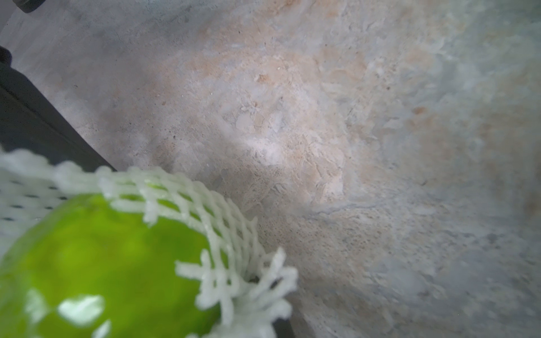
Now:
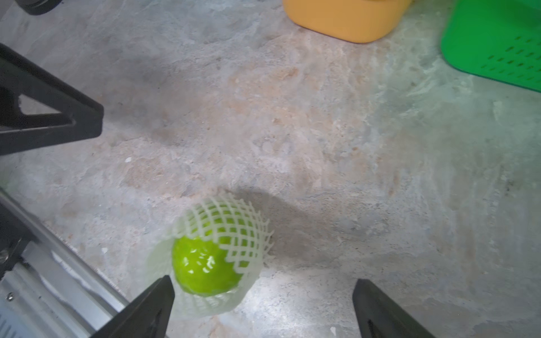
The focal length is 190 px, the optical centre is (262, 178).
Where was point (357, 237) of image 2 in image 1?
[438, 319]
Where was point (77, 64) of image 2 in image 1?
[49, 51]
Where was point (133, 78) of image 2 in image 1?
[93, 53]
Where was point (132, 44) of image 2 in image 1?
[100, 16]
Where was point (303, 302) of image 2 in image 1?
out of view
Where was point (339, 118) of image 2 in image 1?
[379, 57]
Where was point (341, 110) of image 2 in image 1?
[383, 42]
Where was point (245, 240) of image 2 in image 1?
moved
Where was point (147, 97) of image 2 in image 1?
[102, 73]
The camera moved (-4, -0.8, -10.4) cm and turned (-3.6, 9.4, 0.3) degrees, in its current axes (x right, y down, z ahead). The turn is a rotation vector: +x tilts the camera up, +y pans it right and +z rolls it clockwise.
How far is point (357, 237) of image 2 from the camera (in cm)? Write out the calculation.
Same point in image 1: (438, 319)
Lens distortion: small, but non-square pixels can throw off triangulation
Depth ~ 19.5 cm
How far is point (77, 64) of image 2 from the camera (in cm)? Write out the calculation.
Same point in image 1: (49, 51)
Lens distortion: small, but non-square pixels can throw off triangulation
Depth ~ 30.5 cm
